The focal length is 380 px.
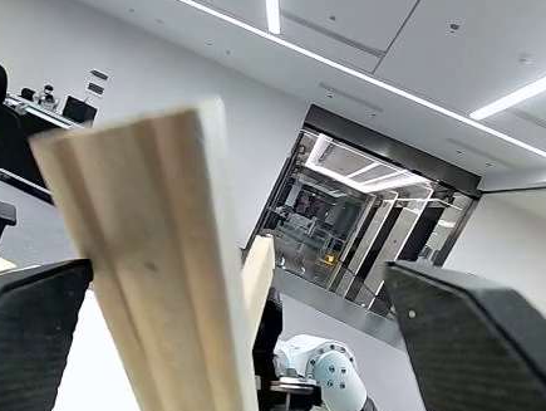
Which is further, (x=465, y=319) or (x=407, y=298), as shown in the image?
(x=407, y=298)

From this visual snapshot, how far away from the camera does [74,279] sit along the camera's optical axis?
0.08m

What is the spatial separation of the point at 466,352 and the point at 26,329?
0.248 feet

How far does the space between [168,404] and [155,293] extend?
0.130 ft

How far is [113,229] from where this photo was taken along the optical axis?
85 millimetres

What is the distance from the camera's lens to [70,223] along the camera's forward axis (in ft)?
0.28

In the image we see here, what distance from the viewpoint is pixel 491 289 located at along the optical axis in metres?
0.07

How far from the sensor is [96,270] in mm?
92

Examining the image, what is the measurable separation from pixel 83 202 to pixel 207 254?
31mm

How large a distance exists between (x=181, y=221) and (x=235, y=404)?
61 millimetres

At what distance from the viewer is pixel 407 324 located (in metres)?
0.09

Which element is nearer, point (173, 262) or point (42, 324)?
point (42, 324)

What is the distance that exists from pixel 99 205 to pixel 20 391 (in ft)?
0.13

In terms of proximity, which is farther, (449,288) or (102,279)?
(102,279)

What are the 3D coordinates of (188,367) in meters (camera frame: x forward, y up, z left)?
(0.100, -0.045, 0.023)

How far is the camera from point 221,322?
0.320 feet

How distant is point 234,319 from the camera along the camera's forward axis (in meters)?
0.10

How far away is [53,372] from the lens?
70mm

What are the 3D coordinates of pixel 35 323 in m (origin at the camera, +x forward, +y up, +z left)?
(0.065, -0.022, 0.044)

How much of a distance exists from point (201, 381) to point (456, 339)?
0.07m

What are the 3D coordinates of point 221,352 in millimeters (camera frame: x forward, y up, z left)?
(101, -41, 14)
